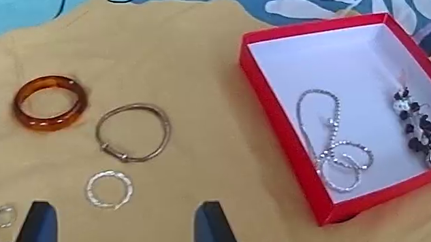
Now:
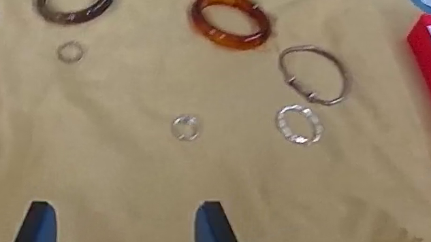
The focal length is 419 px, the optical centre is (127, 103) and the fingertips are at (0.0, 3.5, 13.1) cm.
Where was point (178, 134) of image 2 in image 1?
out of view
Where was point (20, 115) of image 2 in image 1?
out of view
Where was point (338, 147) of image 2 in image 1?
[149, 203]
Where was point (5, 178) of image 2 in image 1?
out of view
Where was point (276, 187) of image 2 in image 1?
out of view
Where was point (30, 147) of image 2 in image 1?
out of view
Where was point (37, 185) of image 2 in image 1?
out of view
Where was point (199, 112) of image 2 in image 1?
[16, 200]
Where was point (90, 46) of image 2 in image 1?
out of view
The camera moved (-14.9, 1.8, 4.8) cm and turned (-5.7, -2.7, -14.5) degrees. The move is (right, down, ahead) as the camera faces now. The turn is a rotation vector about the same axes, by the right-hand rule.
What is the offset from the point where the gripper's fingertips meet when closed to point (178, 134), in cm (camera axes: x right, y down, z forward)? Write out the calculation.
Same point in image 1: out of view, so can't triangulate
Depth by eye ≈ 30.0 cm
Right of the camera = (x − centre x) × depth ÷ focal length = (178 − 127) × 30.0 ÷ 419 = 3.7 cm
Down from the camera = (y − centre y) × depth ÷ focal length = (134 − 103) × 30.0 ÷ 419 = 2.2 cm
From the fingertips = (right, down, depth) − fingertips = (3.7, 2.2, 30.0) − (0.0, 3.5, 13.1) = (3.7, -1.3, 16.9) cm
If I closed now, would that point be between the fingertips? no
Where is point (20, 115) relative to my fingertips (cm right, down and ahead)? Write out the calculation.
Same point in image 1: out of view, so can't triangulate
Depth by eye ≈ 30.1 cm
Right of the camera = (x − centre x) × depth ÷ focal length = (20 − 127) × 30.1 ÷ 419 = -7.7 cm
Down from the camera = (y − centre y) × depth ÷ focal length = (115 − 103) × 30.1 ÷ 419 = 0.9 cm
From the fingertips = (right, down, depth) − fingertips = (-7.7, 0.9, 30.1) − (0.0, 3.5, 13.1) = (-7.7, -2.6, 17.0) cm
If I closed now, would that point be between the fingertips? no
